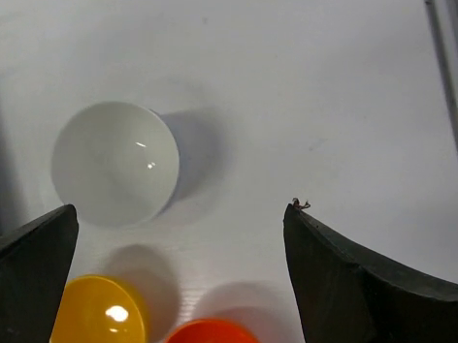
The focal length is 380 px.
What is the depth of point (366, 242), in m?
0.367
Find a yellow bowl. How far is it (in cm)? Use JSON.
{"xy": [99, 338], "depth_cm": 41.7}
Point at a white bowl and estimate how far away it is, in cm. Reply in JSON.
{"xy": [116, 159], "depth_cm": 43.6}
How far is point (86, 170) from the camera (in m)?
0.386
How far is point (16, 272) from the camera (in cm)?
9.9
